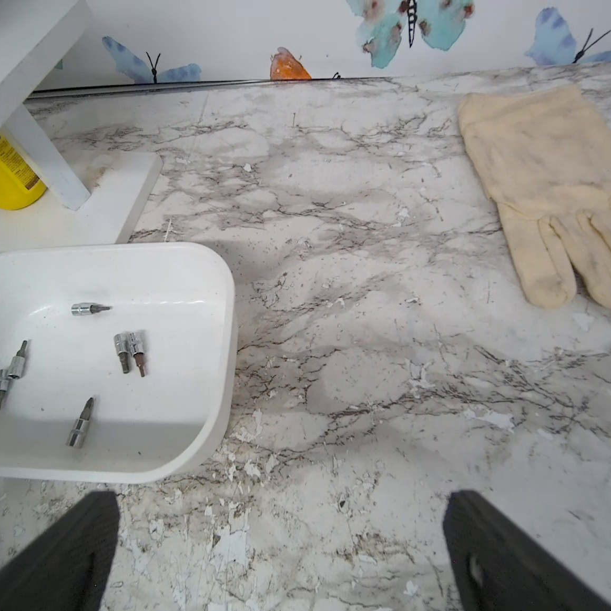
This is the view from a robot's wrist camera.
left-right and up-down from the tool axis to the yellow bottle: Left 27 centimeters / up 5 centimeters.
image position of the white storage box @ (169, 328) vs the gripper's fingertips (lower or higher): Higher.
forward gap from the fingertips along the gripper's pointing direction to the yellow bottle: 31 centimeters.
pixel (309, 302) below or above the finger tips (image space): Above.
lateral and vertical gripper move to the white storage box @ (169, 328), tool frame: Left 9 centimeters / down 7 centimeters.
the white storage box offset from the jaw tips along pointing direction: 22 centimeters.
